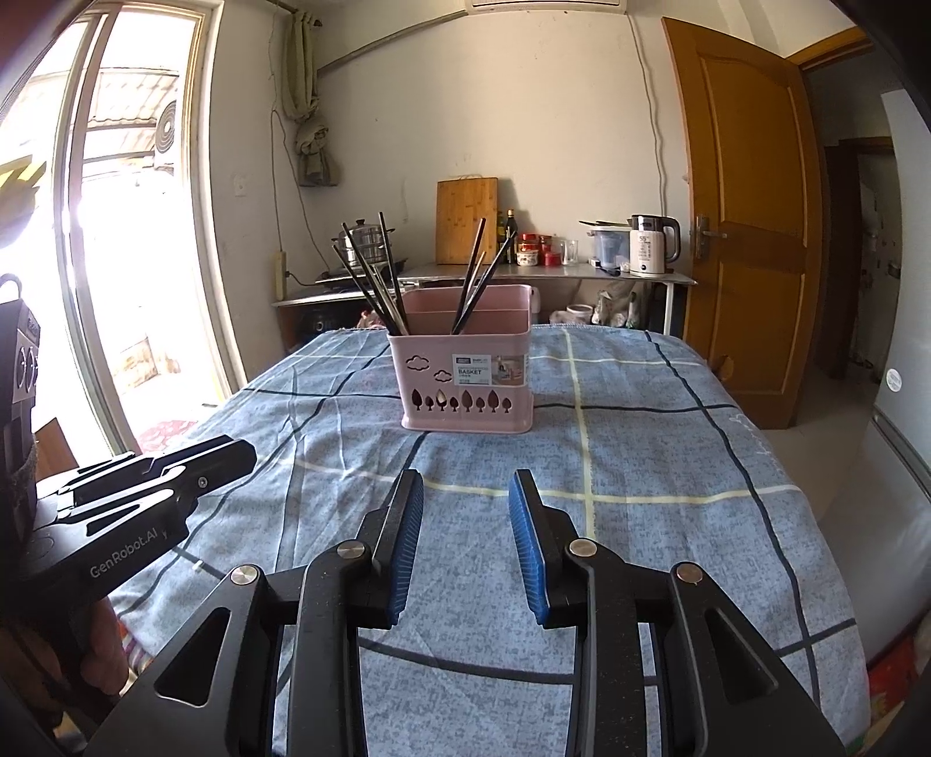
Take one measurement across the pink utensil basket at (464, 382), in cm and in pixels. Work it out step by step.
Real size ≈ 14.1 cm
Edge pixels: (393, 361), (528, 359)
Size in pixels = sqrt((528 - 393)^2 + (361 - 359)^2) = 135 px
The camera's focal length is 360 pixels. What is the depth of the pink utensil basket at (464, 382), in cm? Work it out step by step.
Depth = focal length * real size / size in pixels = 360 * 14.1 / 135 = 37.6 cm
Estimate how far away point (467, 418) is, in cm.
38.9
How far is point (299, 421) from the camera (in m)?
0.429
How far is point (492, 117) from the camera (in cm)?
138.9
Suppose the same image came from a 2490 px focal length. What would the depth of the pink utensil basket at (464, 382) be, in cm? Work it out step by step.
Depth = focal length * real size / size in pixels = 2490 * 14.1 / 135 = 260.1 cm
